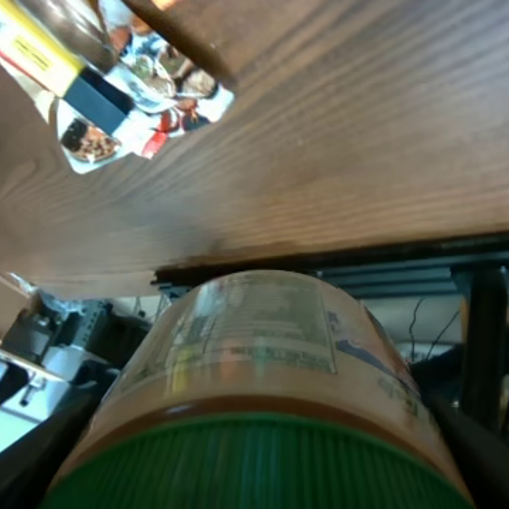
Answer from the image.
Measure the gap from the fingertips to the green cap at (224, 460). About 3.8 cm from the green cap at (224, 460).
